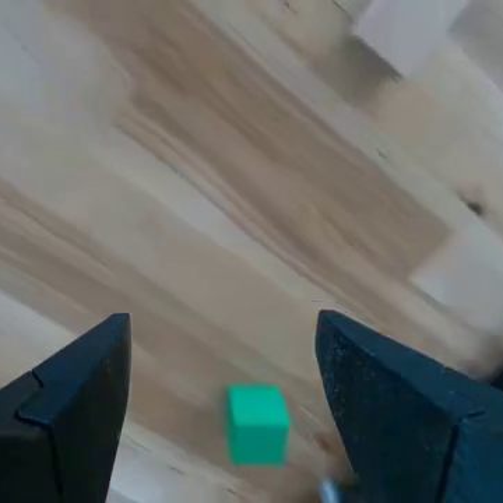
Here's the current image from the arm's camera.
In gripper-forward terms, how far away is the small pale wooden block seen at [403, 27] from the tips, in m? 0.125 m in the pointing direction.
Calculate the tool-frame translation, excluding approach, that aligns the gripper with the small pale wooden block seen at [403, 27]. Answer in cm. Go 8.5 cm to the right and 7.9 cm up.
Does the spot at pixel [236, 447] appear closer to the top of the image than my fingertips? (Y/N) N.
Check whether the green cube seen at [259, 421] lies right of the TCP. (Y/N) Y
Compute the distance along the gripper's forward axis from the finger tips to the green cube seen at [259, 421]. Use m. Roughly 0.101 m ahead of the tips.
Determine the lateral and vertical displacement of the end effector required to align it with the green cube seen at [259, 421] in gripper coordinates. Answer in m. To line the gripper up with the green cube seen at [259, 421] in its own frame, it should move 0.029 m to the right and 0.115 m down.
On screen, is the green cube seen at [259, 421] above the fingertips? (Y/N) N.
